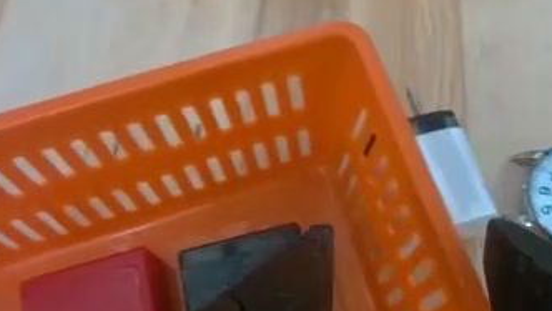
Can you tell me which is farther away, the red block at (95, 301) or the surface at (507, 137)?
I'd go with the surface at (507, 137).
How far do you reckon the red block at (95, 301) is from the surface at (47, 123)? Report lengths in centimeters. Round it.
Looks like 5 cm.
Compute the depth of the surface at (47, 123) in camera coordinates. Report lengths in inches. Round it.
It's 5 in away.
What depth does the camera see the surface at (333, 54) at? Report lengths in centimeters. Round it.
14 cm.
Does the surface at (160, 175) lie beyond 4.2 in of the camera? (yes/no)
yes
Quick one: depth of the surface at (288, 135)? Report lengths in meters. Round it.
The surface at (288, 135) sits about 0.16 m away.
